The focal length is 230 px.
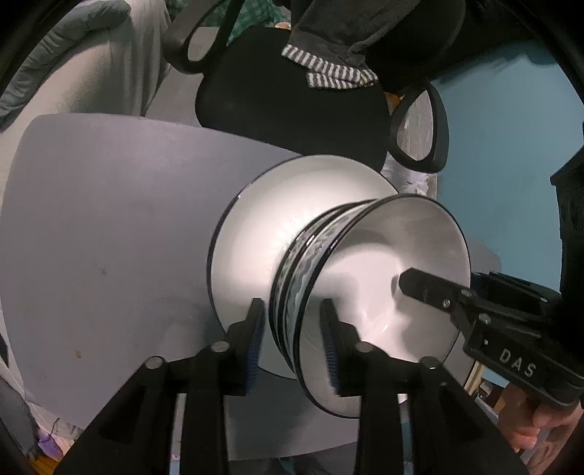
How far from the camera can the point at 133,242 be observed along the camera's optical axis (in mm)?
150

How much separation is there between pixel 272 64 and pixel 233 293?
1.671 feet

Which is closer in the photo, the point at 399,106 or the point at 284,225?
the point at 284,225

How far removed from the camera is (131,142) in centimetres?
14.1

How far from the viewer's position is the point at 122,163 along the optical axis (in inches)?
5.52

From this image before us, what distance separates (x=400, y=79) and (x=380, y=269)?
28.20 inches

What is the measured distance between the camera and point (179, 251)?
6.49 inches

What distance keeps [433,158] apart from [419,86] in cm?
24.3

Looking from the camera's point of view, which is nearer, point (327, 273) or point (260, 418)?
point (327, 273)

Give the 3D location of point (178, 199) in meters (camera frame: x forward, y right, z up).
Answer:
(0.161, -0.091, 0.038)

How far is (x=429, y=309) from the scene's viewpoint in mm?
122

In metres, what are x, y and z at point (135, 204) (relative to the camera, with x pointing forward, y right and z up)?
(0.149, -0.127, 0.034)

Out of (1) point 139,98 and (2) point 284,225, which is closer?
(2) point 284,225

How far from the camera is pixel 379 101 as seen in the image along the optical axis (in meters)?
0.485

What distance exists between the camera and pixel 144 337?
156 millimetres

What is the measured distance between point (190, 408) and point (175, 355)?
0.153 meters

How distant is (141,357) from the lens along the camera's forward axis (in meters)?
0.154

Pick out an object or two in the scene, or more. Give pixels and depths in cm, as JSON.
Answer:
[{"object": "white plate", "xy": [285, 219], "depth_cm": 15.5}, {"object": "grey worktop", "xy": [109, 238], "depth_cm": 14.1}]
